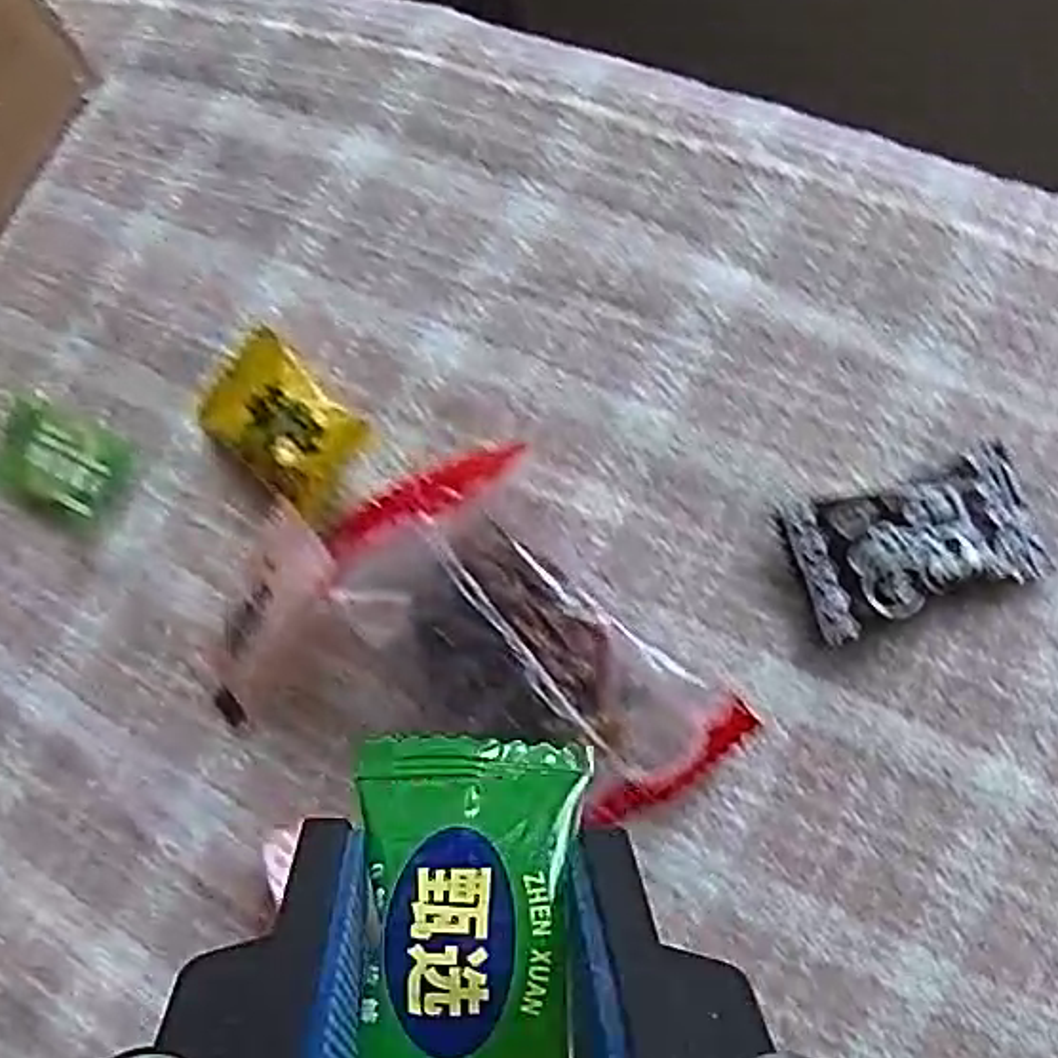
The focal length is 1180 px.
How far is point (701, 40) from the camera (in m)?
0.81
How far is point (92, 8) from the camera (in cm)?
33.3
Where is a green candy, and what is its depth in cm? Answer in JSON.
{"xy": [467, 824], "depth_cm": 11.6}
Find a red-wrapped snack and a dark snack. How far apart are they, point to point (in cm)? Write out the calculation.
Red-wrapped snack: at (436, 602), depth ≈ 21.8 cm
Dark snack: at (870, 558), depth ≈ 21.4 cm
Gap in the image plane ≈ 8.3 cm
Depth gap = 21.8 − 21.4 = 0.4 cm
Distance = √(gap in the image plane² + depth gap²) = √(8.3² + 0.4²) = 8.3 cm
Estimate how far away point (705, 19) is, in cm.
78.8
